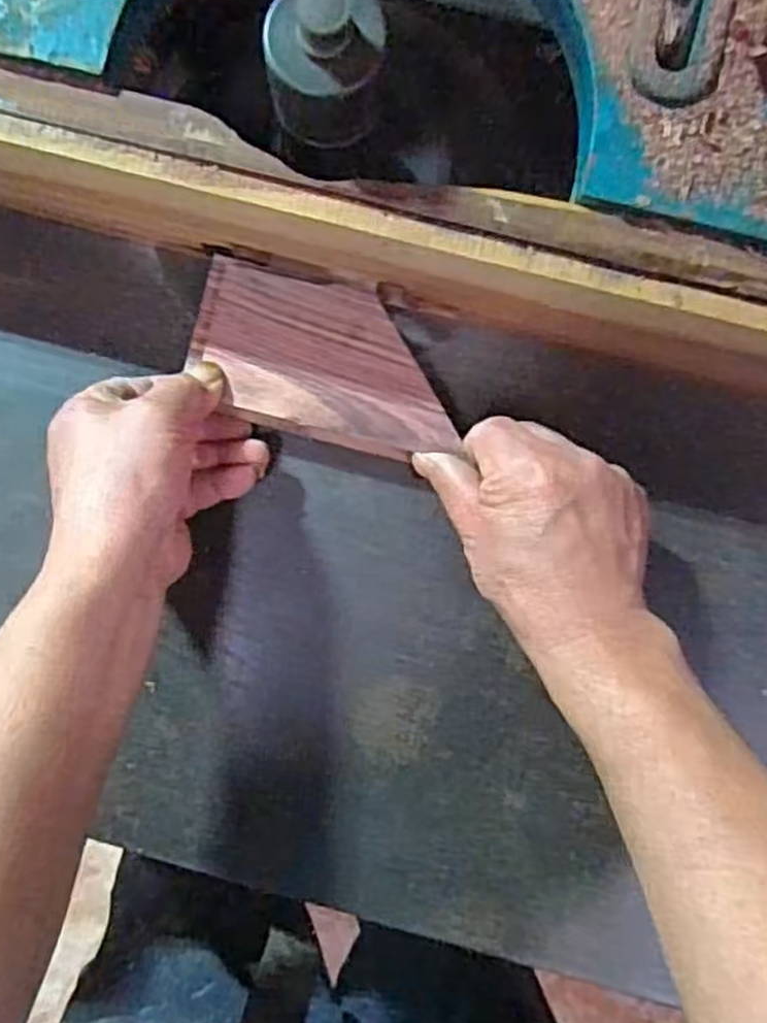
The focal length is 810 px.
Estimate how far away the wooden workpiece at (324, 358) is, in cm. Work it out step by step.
Edge pixels: (187, 361), (455, 427)
Physical size: about 14.2 cm
Size in pixels = sqrt((455 - 187)^2 + (427 - 361)^2) = 276 px
Depth = focal length * physical size / size in pixels = 810 * 14.2 / 276 = 41.7 cm
